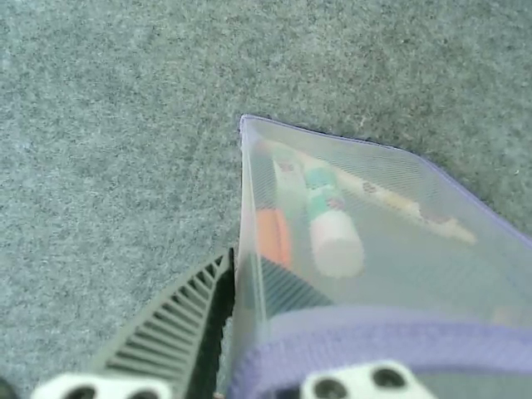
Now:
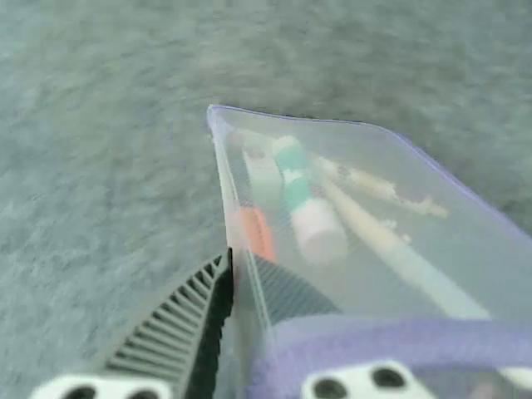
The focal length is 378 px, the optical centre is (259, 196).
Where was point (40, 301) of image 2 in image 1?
[110, 225]
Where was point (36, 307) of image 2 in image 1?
[105, 230]
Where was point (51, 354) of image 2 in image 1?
[104, 278]
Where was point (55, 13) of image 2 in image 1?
out of view
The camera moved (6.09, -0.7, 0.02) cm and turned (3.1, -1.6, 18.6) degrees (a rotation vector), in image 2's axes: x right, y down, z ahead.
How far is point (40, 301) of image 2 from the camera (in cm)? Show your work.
Same point in image 1: (110, 225)
Lens distortion: small
With the camera's turn undone = (110, 225) rotated by (-3.1, 1.6, -18.6) degrees = (141, 289)
Shift in x = 141 - 40 = 101 px
Pixels from centre = 141 - 259 = -118 px
Depth = (focal length · move right - pixels from centre · move ahead) / shift = (378 · 6.09 - (-118) · 0.02) / 101 = (2302.02 - (-2.36)) / 101 = 2304.38 / 101 = 22.8 cm
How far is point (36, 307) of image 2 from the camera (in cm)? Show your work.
Same point in image 1: (105, 230)
Lens distortion: small
With the camera's turn undone = (105, 230) rotated by (-3.1, 1.6, -18.6) degrees = (138, 296)
Shift in x = 138 - 36 = 102 px
Pixels from centre = 138 - 259 = -121 px
Depth = (focal length · move right - pixels from centre · move ahead) / shift = (378 · 6.09 - (-121) · 0.02) / 102 = (2302.02 - (-2.42)) / 102 = 2304.44 / 102 = 22.6 cm
